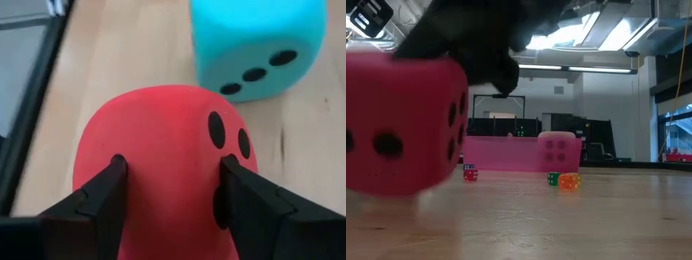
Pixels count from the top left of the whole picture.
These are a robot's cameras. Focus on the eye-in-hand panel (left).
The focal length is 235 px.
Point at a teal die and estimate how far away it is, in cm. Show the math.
Location: (258, 40)
Edge pixels: (194, 51), (319, 51)
Apparent span = 319 - 194 = 125 px
True span ~ 8.1 cm
Distance from the camera = focal length * true span / apparent span = 235 * 8.1 / 125 = 15.2 cm
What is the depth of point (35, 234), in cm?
3.5
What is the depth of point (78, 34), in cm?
29.4
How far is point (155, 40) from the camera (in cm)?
26.1
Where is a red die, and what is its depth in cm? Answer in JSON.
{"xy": [168, 144], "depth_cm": 9.1}
